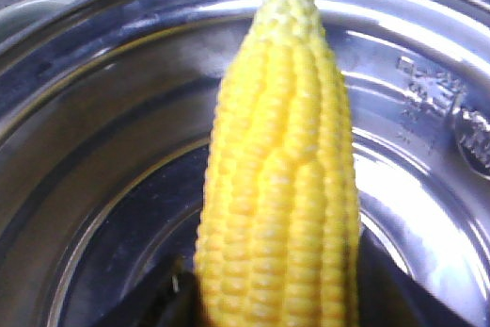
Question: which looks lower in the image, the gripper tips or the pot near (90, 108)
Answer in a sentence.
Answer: The gripper tips are lower in the image.

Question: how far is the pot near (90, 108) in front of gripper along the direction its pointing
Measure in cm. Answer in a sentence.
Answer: Moving straight along its axis, the tool tip reaches the level of the pot near (90, 108) after 7.8 centimeters.

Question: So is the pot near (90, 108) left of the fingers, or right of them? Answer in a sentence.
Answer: Horizontally, the pot near (90, 108) is offset from the gripper to the left.

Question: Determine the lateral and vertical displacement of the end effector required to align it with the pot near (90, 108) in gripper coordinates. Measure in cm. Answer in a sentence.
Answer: To line the gripper up with the pot near (90, 108) in its own frame, it should move 7.1 centimeters to the left and 2.5 centimeters up.

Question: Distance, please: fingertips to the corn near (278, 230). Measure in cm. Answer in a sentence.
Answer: The distance from the fingertips to the corn near (278, 230) is 1.9 centimeters.

